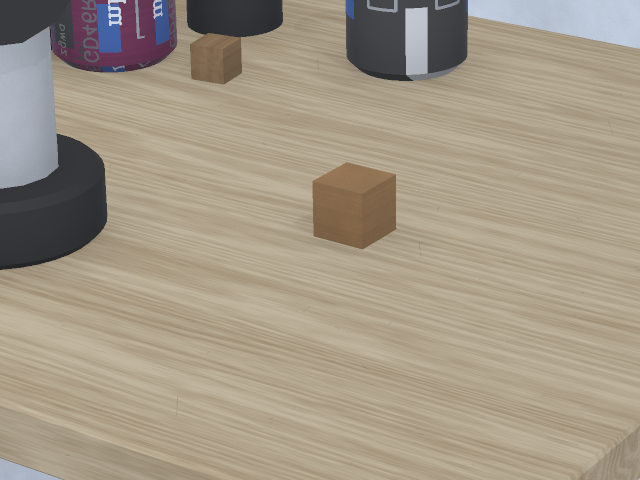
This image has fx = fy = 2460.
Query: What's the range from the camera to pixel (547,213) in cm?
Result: 125 cm
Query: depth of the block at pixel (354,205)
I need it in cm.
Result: 121 cm
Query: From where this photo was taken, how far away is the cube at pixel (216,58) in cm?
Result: 143 cm
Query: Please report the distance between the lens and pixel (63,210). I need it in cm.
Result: 120 cm
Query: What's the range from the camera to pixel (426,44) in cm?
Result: 142 cm
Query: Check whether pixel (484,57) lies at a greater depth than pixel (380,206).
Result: yes
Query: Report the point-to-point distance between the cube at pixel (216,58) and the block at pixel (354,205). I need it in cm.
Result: 25 cm
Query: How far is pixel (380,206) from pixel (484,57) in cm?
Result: 28 cm
